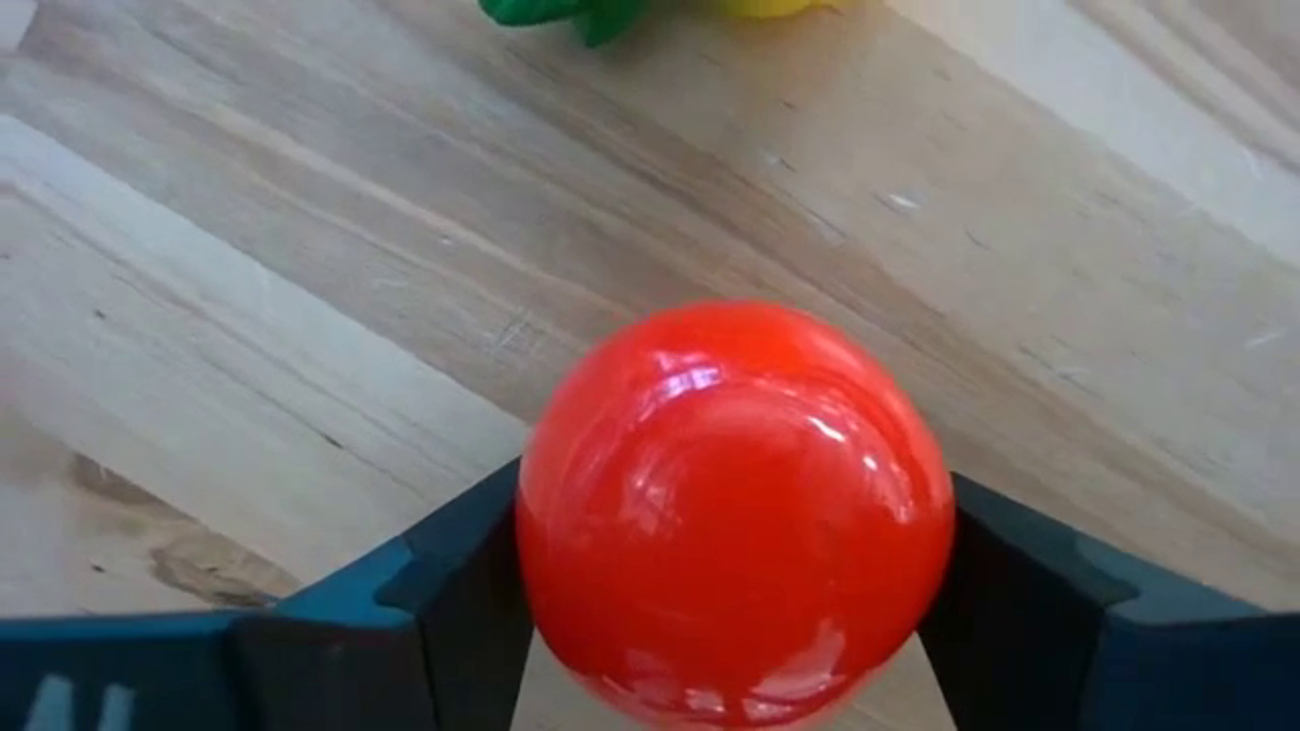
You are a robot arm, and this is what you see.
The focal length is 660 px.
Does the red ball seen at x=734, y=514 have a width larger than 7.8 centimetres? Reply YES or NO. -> NO
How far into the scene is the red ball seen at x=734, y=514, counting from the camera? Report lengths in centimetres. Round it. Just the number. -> 7
